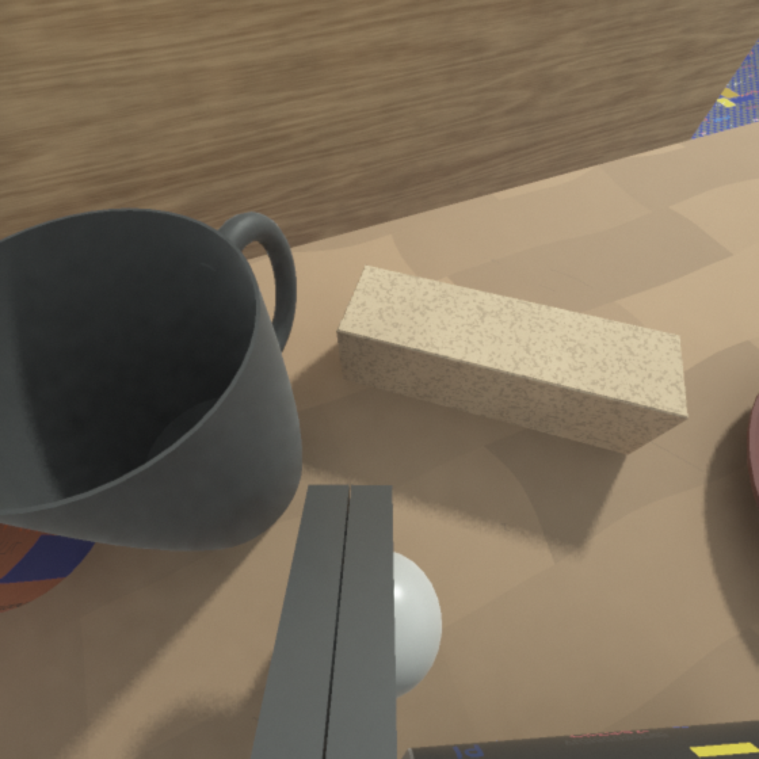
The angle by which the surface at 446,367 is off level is 90 deg.
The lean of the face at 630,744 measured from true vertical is 10 deg.
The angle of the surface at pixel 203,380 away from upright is 6 deg.
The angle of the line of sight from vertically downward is 30 deg.
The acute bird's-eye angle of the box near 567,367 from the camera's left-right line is 16 deg.
